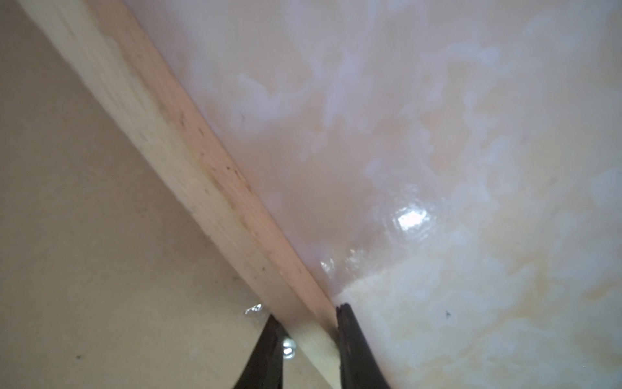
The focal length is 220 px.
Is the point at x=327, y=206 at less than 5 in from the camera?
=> Yep
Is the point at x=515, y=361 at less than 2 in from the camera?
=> Nope
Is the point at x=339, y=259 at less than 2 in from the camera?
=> Nope
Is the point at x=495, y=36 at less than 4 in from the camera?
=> Yep
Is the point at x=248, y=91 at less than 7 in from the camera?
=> Yep
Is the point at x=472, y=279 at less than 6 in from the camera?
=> Yep
